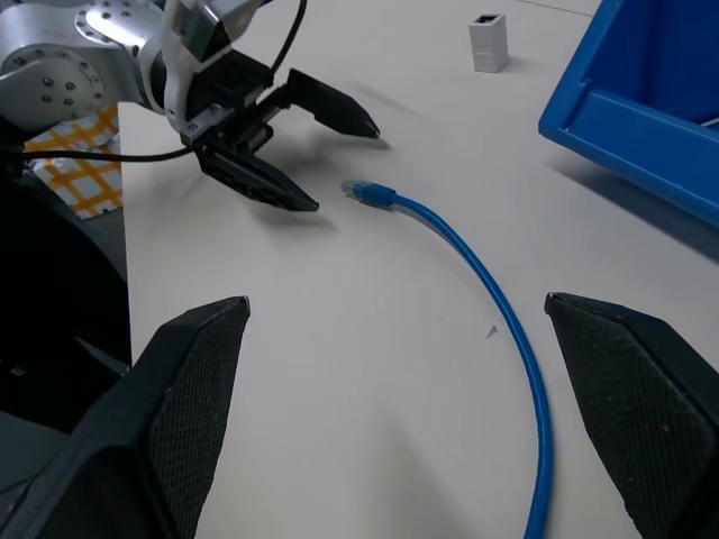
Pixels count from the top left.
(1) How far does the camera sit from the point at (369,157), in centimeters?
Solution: Maybe 31 cm.
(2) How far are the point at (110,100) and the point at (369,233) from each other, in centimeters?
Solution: About 20 cm.
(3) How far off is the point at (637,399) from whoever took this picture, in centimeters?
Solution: 7 cm, roughly.
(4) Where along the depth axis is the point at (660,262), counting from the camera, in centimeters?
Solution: About 19 cm.
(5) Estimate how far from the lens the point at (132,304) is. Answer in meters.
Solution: About 0.29 m.
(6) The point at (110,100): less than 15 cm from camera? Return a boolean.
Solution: false
